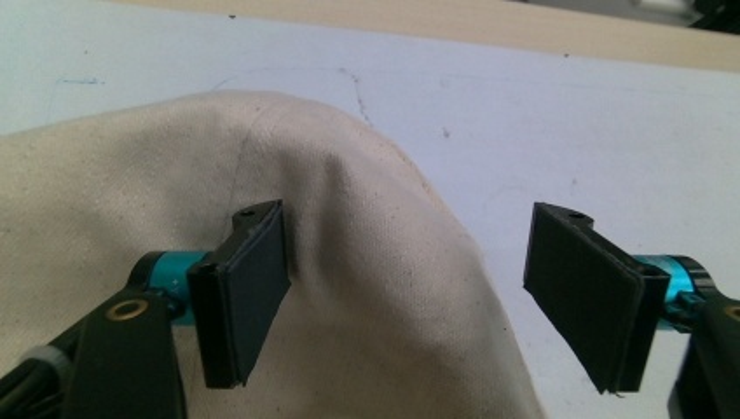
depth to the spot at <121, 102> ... 15.1 cm.
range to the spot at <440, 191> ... 16.8 cm.
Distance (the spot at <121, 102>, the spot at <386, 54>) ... 12.4 cm.
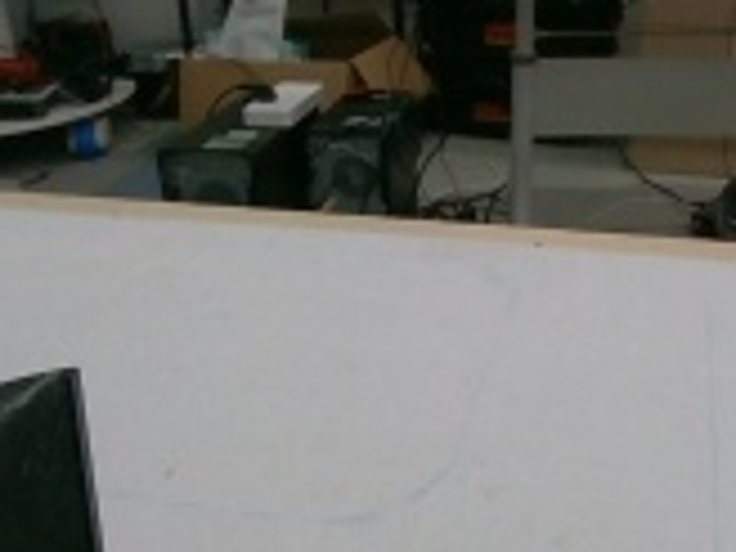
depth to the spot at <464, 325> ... 34.7 cm.
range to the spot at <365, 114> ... 191.1 cm.
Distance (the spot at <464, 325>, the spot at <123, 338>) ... 12.1 cm.
